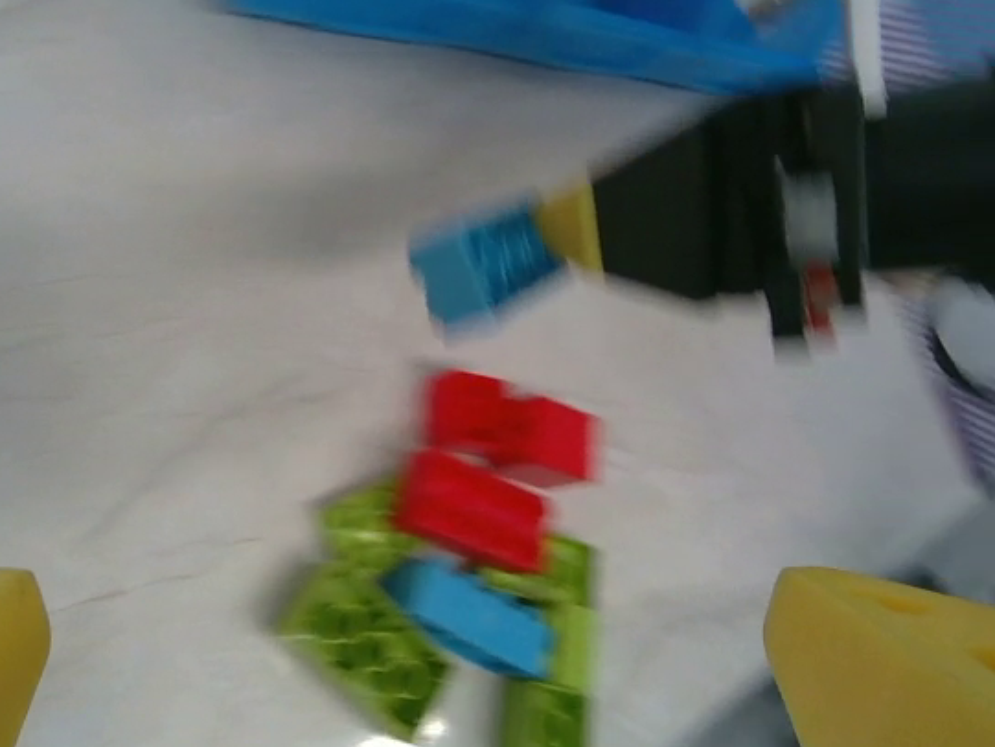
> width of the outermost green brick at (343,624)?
33 millimeters
